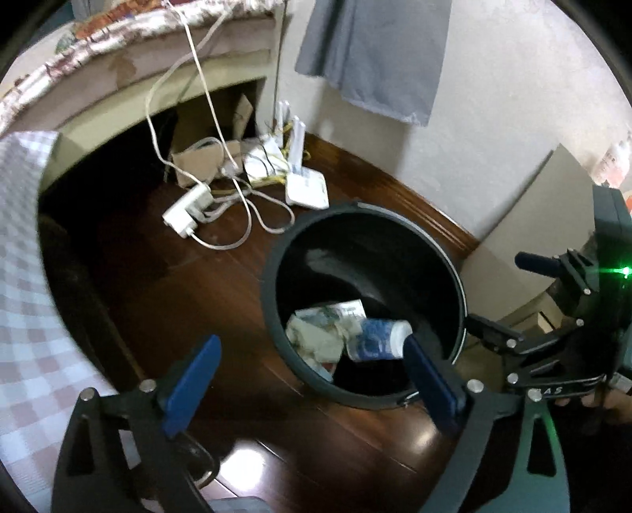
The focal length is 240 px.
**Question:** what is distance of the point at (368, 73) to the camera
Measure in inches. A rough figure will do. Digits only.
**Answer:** 12

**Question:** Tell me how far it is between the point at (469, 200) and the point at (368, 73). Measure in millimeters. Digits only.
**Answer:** 408

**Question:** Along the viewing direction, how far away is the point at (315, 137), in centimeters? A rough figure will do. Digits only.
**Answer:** 70

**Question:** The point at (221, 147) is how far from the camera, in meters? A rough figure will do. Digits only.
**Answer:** 0.57

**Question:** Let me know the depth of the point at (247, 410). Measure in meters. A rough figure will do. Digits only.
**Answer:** 0.37

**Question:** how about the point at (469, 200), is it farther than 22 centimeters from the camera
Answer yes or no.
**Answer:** Yes.

